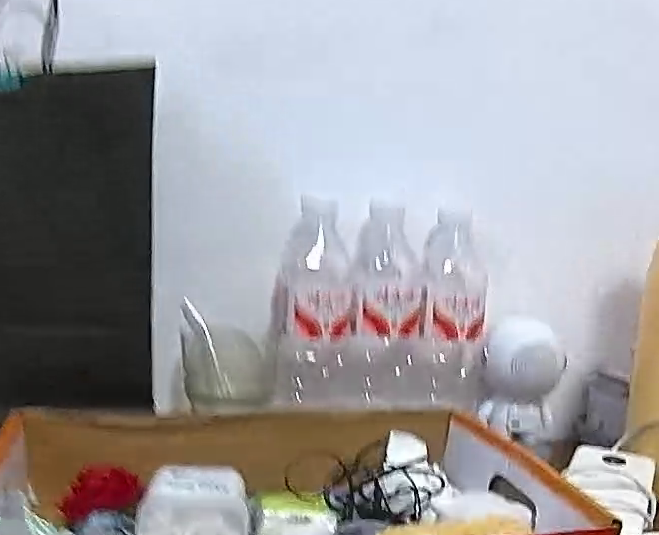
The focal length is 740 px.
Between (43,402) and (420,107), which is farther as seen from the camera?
(420,107)

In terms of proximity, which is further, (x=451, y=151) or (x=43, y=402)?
(x=451, y=151)

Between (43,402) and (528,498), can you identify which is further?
(43,402)

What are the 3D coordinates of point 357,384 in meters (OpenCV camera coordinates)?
(0.025, 0.103, 0.654)

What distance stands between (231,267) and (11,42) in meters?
0.293

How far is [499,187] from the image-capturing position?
71.9 cm

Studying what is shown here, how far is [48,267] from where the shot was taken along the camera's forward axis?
0.528m

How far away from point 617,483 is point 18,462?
42.3cm

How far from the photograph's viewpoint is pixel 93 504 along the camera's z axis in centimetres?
43.6

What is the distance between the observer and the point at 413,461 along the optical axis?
51.6 centimetres

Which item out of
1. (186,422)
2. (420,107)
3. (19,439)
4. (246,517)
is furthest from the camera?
(420,107)

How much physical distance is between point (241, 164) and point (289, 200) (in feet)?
0.177

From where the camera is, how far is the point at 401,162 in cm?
69.6

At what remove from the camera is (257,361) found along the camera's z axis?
65.8 centimetres

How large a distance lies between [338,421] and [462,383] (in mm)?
189

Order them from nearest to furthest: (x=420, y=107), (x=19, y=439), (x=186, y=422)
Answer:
(x=19, y=439) < (x=186, y=422) < (x=420, y=107)

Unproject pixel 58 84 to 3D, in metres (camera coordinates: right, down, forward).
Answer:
(-0.199, -0.146, 0.528)

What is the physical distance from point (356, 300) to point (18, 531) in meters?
0.387

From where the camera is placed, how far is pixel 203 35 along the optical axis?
64.8 centimetres

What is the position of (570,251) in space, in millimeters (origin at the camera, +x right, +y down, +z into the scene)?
(248, -24, 742)

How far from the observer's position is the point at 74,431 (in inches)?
19.10

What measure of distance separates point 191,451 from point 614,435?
42.6cm

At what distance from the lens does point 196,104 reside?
0.652 m
